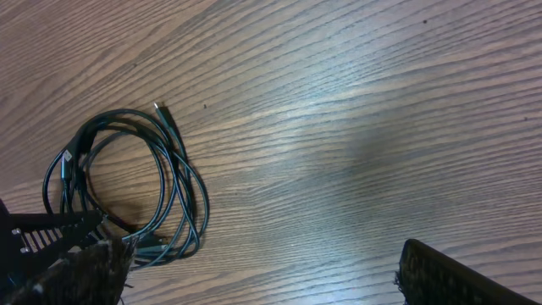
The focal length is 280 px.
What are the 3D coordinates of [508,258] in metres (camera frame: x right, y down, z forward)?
(0.207, 0.093, 0.235)

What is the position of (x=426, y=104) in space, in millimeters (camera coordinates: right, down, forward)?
(136, -40, 235)

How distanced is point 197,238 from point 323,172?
16.2 centimetres

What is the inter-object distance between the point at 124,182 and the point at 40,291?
0.303 meters

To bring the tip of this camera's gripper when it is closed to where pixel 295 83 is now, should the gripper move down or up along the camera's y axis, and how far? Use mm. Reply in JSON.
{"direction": "up", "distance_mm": 99}

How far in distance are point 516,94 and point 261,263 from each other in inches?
10.98

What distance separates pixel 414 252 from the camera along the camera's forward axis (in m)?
0.086

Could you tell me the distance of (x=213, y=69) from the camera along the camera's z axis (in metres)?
0.282

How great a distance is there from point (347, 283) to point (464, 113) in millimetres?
192

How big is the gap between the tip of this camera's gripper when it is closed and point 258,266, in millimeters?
227

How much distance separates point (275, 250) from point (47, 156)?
1.075 ft

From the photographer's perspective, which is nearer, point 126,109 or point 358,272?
point 358,272

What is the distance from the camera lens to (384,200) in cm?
25.6

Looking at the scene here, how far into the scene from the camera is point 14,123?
371 millimetres

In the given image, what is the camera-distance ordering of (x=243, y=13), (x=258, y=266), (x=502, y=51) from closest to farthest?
(x=502, y=51) < (x=243, y=13) < (x=258, y=266)

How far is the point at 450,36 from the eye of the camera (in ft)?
0.730

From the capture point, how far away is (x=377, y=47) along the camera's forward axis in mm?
238

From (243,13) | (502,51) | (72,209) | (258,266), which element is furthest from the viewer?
(72,209)

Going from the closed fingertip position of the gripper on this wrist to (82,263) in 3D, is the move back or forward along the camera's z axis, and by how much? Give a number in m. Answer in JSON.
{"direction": "back", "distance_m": 0.022}

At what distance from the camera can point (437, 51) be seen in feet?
0.743

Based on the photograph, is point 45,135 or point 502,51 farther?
point 45,135

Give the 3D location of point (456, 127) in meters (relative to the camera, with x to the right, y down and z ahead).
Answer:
(0.159, -0.020, 0.231)

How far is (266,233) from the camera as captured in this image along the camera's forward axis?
29.4 centimetres

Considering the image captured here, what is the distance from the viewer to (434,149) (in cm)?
23.8

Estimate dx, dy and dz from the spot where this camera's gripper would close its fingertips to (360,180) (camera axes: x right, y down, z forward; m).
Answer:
(0.087, -0.008, 0.164)

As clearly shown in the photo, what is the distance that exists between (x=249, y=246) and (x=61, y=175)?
0.840 feet

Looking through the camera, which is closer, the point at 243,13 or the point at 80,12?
the point at 243,13
